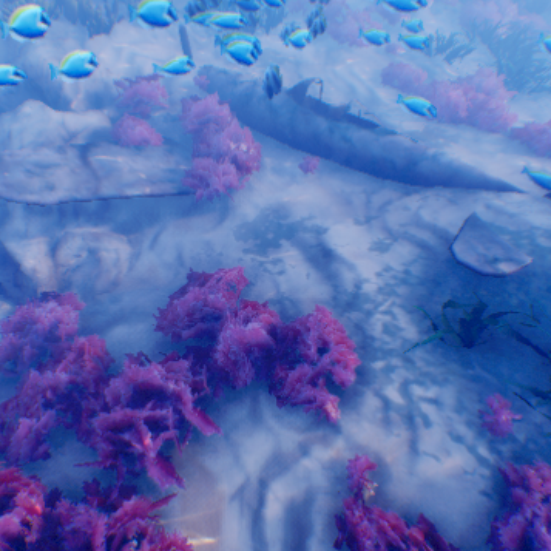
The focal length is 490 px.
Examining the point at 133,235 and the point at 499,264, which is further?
the point at 133,235

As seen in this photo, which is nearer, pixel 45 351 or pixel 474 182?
pixel 45 351

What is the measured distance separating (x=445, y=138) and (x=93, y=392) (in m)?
9.40

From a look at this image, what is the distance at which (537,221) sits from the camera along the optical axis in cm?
787

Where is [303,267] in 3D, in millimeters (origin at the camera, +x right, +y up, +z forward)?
(395, 99, 7632)

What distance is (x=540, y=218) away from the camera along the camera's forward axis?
794cm

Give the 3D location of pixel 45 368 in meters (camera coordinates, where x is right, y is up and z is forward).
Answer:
(-3.09, -1.25, 6.35)

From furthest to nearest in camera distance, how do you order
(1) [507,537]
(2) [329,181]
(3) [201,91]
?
(3) [201,91], (2) [329,181], (1) [507,537]

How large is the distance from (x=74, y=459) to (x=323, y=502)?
2.86 meters

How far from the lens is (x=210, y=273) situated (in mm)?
7407

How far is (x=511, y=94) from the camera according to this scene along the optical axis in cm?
1394

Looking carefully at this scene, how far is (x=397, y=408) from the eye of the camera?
5.62m

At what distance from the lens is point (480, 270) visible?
6.76 meters

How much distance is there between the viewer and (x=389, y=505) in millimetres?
4963

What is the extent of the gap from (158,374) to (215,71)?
30.2 feet

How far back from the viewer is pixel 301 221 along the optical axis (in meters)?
8.65

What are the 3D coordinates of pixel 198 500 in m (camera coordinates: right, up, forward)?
(-0.80, -2.31, 4.90)

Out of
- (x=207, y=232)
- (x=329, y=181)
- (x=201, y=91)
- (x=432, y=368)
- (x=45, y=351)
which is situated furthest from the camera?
(x=201, y=91)

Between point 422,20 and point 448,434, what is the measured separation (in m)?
15.2

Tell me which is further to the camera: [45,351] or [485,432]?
[45,351]

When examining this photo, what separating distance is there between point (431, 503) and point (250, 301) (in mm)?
3190

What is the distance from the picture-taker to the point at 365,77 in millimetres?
14209

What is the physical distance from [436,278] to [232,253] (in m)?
3.23
